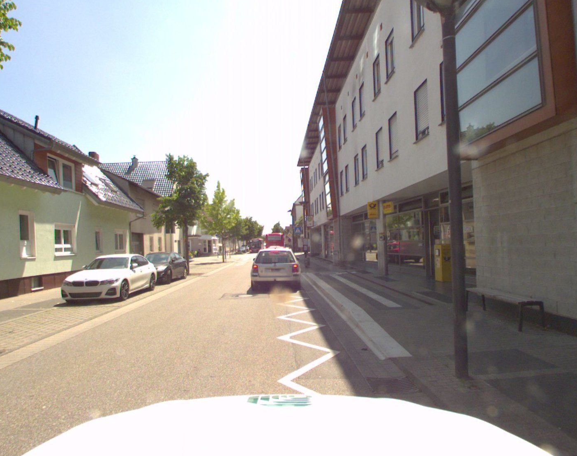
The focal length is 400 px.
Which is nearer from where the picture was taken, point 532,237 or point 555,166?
point 555,166

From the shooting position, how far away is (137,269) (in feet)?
44.3

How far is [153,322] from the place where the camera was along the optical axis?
8170 millimetres

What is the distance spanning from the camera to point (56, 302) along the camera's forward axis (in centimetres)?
1234

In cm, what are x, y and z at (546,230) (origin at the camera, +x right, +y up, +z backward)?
(396, -4, -631)

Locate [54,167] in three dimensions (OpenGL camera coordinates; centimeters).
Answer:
(-1064, 269, -1780)

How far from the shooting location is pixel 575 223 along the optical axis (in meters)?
5.73

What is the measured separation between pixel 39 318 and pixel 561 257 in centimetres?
1062

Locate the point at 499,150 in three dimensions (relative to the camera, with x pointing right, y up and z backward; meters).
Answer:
(3.85, 1.38, -7.55)

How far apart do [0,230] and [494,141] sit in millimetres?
14983

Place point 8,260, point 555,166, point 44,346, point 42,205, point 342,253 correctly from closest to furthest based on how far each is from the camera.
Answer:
point 555,166 < point 44,346 < point 8,260 < point 42,205 < point 342,253

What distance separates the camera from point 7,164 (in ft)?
43.8

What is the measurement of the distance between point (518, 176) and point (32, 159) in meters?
17.0

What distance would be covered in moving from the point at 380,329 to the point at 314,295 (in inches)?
219

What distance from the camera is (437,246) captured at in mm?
13200

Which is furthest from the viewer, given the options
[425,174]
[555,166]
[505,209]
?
[425,174]

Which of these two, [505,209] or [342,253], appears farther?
[342,253]

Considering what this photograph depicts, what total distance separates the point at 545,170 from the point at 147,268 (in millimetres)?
12640

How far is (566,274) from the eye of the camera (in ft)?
19.4

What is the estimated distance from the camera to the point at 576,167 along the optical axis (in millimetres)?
5638

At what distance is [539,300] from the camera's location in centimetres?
643

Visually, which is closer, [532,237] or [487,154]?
[532,237]

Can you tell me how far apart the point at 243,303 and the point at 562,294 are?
705 centimetres
